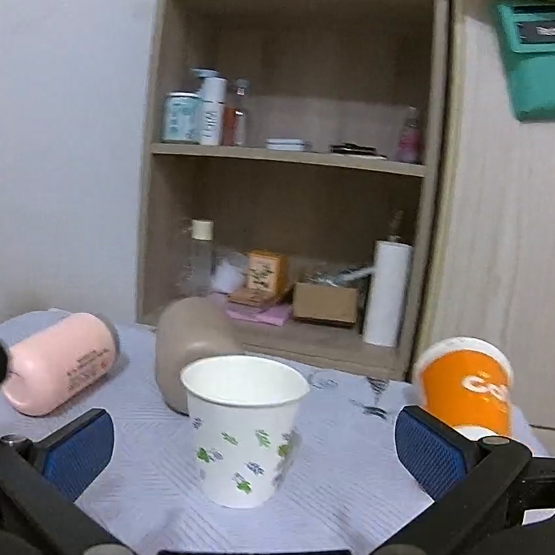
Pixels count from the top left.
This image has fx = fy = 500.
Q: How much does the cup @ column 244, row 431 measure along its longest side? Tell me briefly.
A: Looks like 10.0 cm.
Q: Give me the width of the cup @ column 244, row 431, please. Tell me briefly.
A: 6.3 cm or so.
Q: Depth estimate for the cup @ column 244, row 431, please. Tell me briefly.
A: Looks like 27.7 cm.
